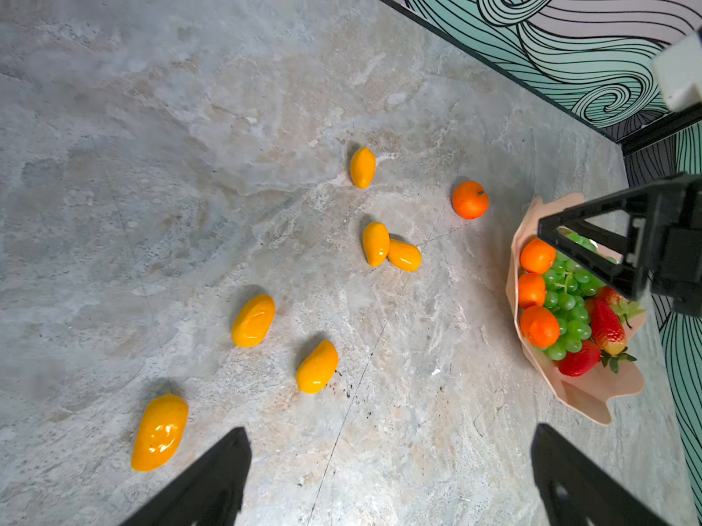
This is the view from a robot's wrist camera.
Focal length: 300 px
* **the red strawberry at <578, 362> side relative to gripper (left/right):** Right
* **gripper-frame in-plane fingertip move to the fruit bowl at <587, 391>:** Right 227 millimetres and down 186 millimetres
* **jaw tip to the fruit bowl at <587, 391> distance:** 346 millimetres
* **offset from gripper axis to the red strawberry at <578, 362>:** Right 213 millimetres and down 153 millimetres
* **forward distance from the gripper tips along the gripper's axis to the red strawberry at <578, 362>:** 192 millimetres
